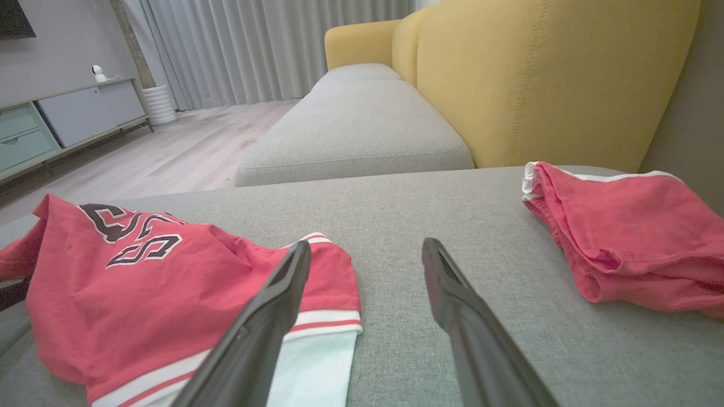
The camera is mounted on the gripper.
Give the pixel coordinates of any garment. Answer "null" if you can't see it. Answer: column 142, row 282
